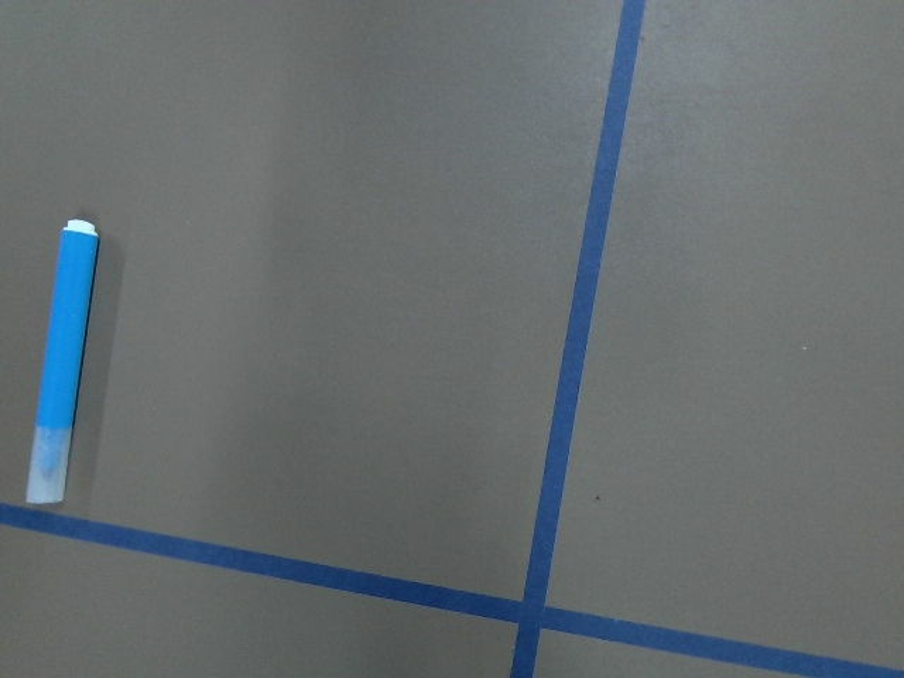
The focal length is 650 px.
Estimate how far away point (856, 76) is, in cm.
29.8
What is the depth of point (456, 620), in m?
0.297
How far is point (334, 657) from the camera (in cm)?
30.0
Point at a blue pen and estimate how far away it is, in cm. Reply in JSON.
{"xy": [54, 420], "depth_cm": 30.3}
